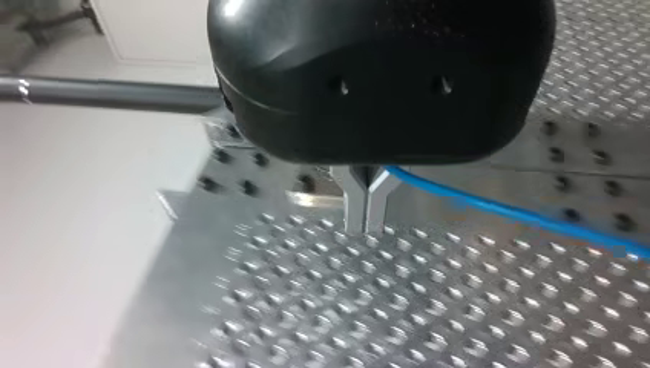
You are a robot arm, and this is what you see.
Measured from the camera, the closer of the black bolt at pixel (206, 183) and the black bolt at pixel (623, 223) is the black bolt at pixel (623, 223).
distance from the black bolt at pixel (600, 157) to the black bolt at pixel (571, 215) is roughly 6 cm
